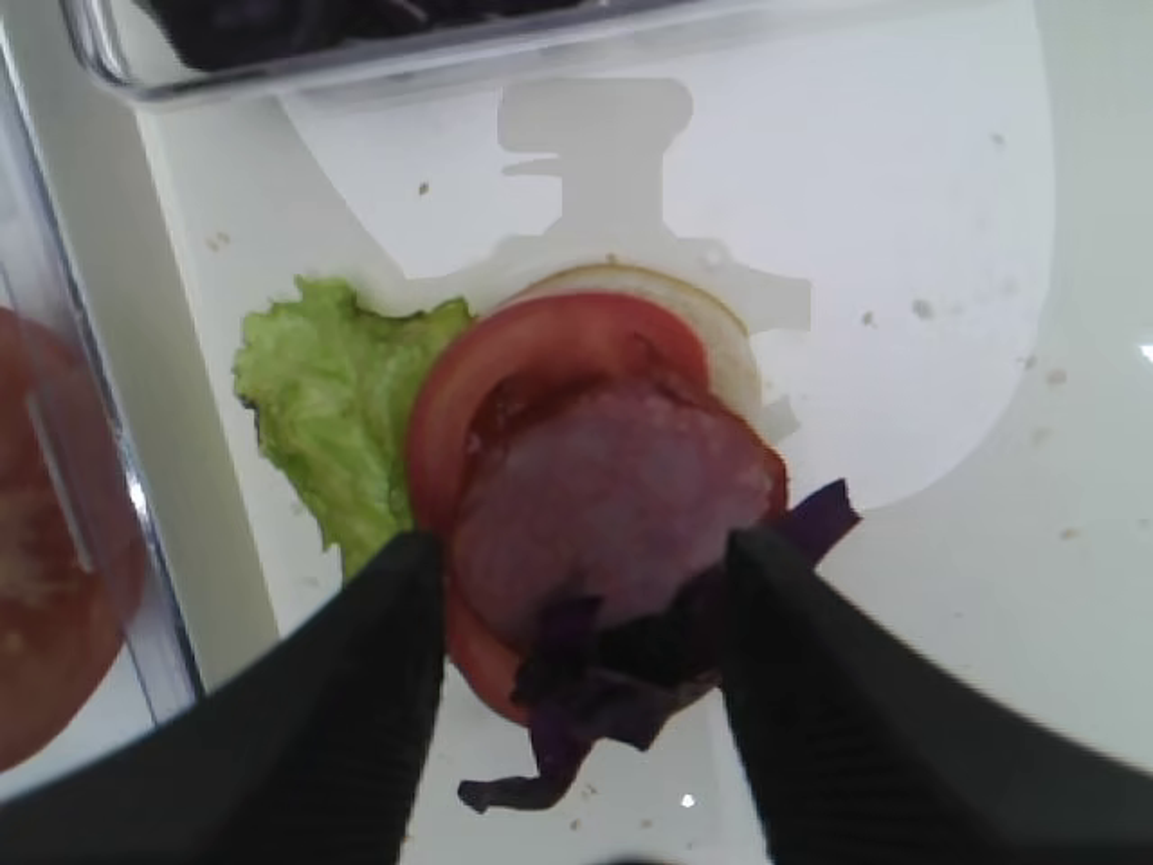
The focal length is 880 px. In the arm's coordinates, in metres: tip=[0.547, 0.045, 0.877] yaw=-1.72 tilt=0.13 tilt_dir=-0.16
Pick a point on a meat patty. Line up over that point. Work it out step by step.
Meat patty: pixel (618, 496)
Going straight down, the gripper lands at: (582, 493)
Offset right in the picture ≈ 0.006 m
Offset up in the picture ≈ -0.001 m
Picture right, in the arm's axes = (cos(yaw), sin(yaw)) = (cos(-1.72), sin(-1.72)) = (-0.149, -0.989)
Picture up, in the arm's axes = (-sin(yaw), cos(yaw)) = (0.989, -0.149)
Move = offset right × picture right + offset up × picture up = 0.006 × (-0.149, -0.989) + (-0.001) × (0.989, -0.149) = (-0.002, -0.006) m
New position = tip + move = (0.547, 0.045) + (-0.002, -0.006) = (0.545, 0.039) m
Distance to move = √((-0.002)² + (-0.006)²) = 0.006 m
Lined up already (within 0.02 m)? 0.006 < 0.02, so yes
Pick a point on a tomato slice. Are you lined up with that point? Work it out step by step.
Tomato slice: pixel (62, 638)
Going straight down, the gripper lands at: (582, 493)
Offset right in the picture ≈ -0.108 m
Offset up in the picture ≈ -0.037 m
Picture right, in the arm's axes = (cos(yaw), sin(yaw)) = (cos(-1.72), sin(-1.72)) = (-0.149, -0.989)
Picture up, in the arm's axes = (-sin(yaw), cos(yaw)) = (0.989, -0.149)
Move = offset right × picture right + offset up × picture up = -0.108 × (-0.149, -0.989) + (-0.037) × (0.989, -0.149) = (-0.021, 0.112) m
New position = tip + move = (0.547, 0.045) + (-0.021, 0.112) = (0.526, 0.157) m
Distance to move = √((-0.021)² + 0.112²) = 0.114 m
Lined up (within 0.02 m)? 0.114 ≥ 0.02, so no
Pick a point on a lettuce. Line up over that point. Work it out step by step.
Lettuce: pixel (330, 373)
Going straight down, the gripper lands at: (582, 493)
Offset right in the picture ≈ -0.054 m
Offset up in the picture ≈ 0.014 m
Picture right, in the arm's axes = (cos(yaw), sin(yaw)) = (cos(-1.72), sin(-1.72)) = (-0.149, -0.989)
Picture up, in the arm's axes = (-sin(yaw), cos(yaw)) = (0.989, -0.149)
Move = offset right × picture right + offset up × picture up = -0.054 × (-0.149, -0.989) + 0.014 × (0.989, -0.149) = (0.022, 0.051) m
New position = tip + move = (0.547, 0.045) + (0.022, 0.051) = (0.569, 0.096) m
Distance to move = √(0.022² + 0.051²) = 0.056 m
Lined up already (within 0.02 m)? 0.056 ≥ 0.02, so no
